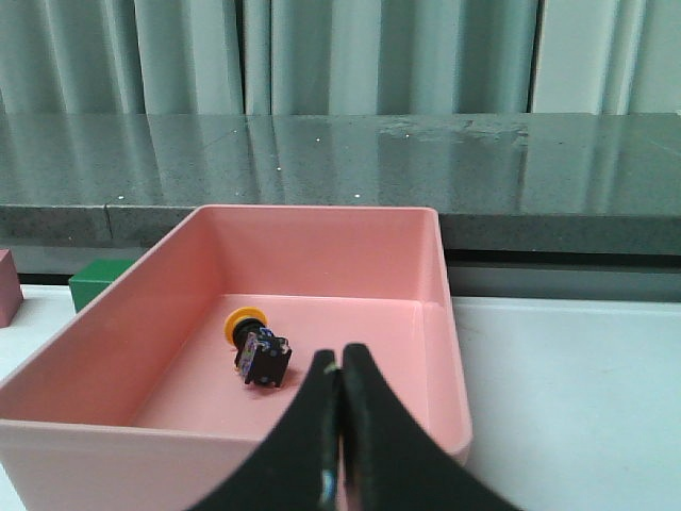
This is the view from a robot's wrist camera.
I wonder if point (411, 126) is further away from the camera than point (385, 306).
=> Yes.
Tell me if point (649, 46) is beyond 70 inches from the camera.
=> No.
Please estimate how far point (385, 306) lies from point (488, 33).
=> 30.3 inches.
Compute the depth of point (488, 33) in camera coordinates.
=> 42.2 inches.
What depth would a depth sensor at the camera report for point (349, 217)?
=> 20.5 inches.
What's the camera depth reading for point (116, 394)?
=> 14.7 inches.
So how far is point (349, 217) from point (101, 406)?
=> 10.8 inches.
